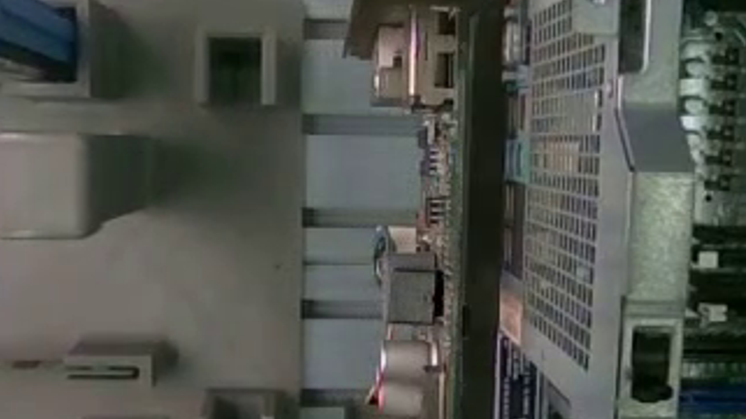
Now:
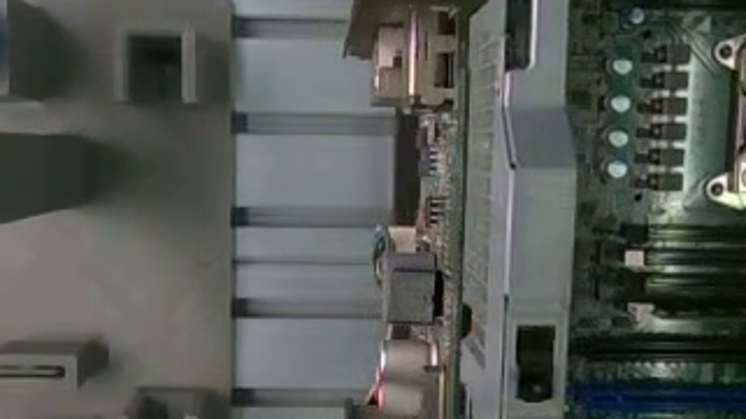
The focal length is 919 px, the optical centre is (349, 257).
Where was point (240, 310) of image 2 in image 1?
[308, 311]
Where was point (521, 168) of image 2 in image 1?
[639, 171]
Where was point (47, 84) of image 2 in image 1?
[120, 86]
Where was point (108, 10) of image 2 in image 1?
[185, 12]
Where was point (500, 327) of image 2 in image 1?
[615, 328]
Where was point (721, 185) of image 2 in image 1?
out of view
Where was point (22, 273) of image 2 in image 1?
[92, 274]
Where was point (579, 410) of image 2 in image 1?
hidden
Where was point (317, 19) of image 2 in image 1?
hidden
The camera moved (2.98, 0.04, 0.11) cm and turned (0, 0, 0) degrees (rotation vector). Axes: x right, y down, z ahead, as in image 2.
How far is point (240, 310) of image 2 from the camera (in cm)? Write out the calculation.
Same point in image 1: (308, 311)
Lens distortion: small
With the camera's turn undone = (308, 311) rotated by (0, 0, 0) degrees = (308, 311)
Parallax in x = 308 − 240 = 68 px
Pixels from centre = 308 − 349 = -41 px
Depth = (focal length × move right − pixels from centre × move ahead) / parallax = (919 × 2.98 − (-41) × 0.11) / 68 = (2738.62 − (-4.51)) / 68 = 2743.13 / 68 = 40.3 cm
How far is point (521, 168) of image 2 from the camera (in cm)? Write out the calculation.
Same point in image 1: (639, 171)
Lens distortion: small
With the camera's turn undone = (639, 171) rotated by (0, 0, 0) degrees = (639, 171)
Parallax in x = 639 − 521 = 118 px
Pixels from centre = 639 − 349 = 290 px
Depth = (focal length × move right − pixels from centre × move ahead) / parallax = (919 × 2.98 − 290 × 0.11) / 118 = (2738.62 − 31.9) / 118 = 2706.72 / 118 = 22.9 cm
